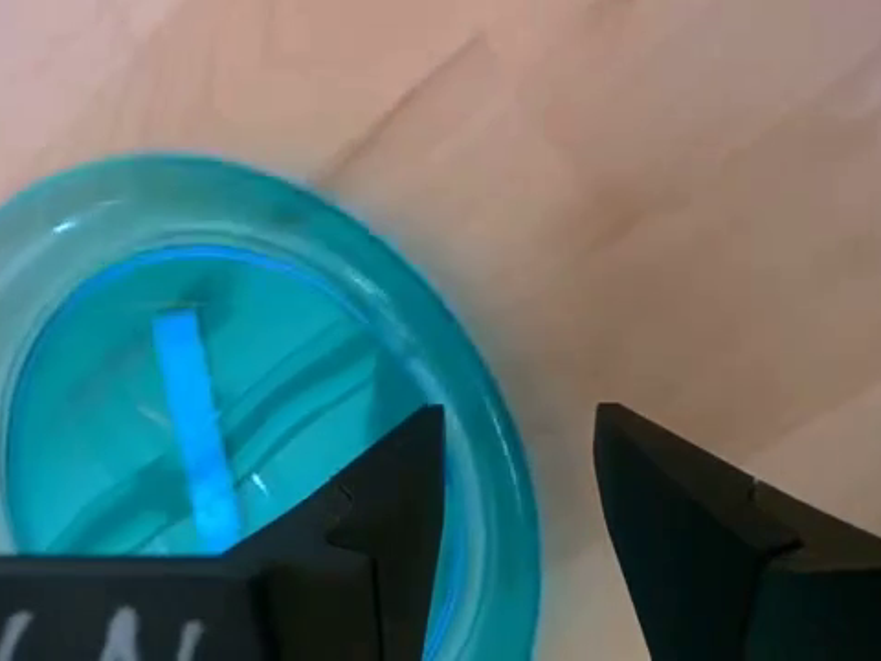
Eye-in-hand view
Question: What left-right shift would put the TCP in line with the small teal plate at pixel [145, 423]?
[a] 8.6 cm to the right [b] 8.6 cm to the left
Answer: [b]

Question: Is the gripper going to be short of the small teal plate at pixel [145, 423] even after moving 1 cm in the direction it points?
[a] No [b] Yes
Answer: [b]

